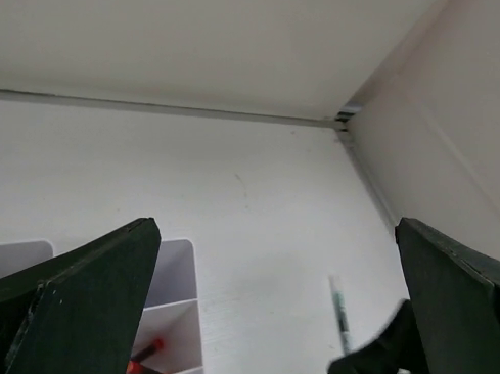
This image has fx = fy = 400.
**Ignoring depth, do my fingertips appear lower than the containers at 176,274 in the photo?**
no

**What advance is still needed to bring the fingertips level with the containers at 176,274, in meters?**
0.081m

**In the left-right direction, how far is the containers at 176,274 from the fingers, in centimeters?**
left: 9.9cm

